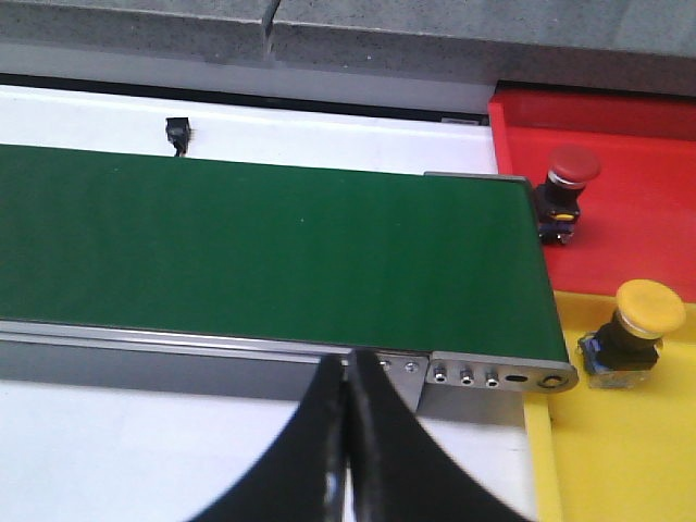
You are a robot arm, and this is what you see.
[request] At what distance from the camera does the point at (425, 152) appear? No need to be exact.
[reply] ~52 centimeters
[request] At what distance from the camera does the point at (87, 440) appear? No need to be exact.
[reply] ~33 centimeters
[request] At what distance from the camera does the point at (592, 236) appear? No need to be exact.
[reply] ~45 centimeters
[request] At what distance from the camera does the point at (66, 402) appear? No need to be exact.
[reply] ~34 centimeters
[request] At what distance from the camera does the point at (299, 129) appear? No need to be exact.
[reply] ~54 centimeters
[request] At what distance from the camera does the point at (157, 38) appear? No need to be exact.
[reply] ~51 centimeters
